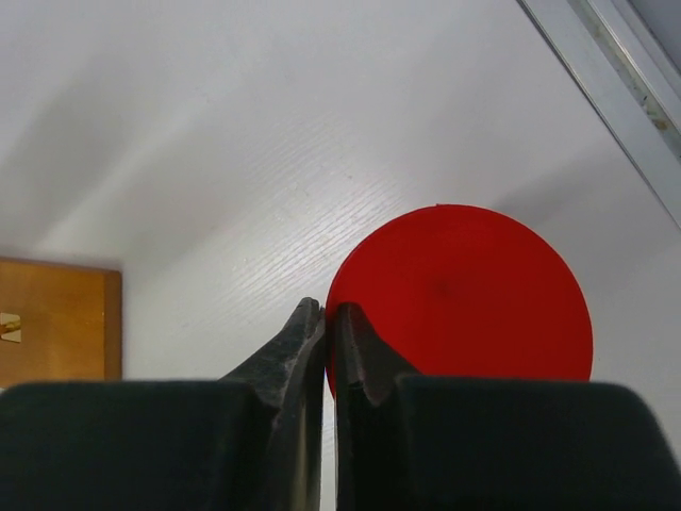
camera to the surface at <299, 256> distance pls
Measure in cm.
32 cm
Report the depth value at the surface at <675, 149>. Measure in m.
0.26 m
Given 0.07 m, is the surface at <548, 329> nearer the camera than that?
no
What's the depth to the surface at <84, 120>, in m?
0.36 m
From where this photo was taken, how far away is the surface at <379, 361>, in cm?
9 cm
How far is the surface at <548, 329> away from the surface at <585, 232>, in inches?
6 in
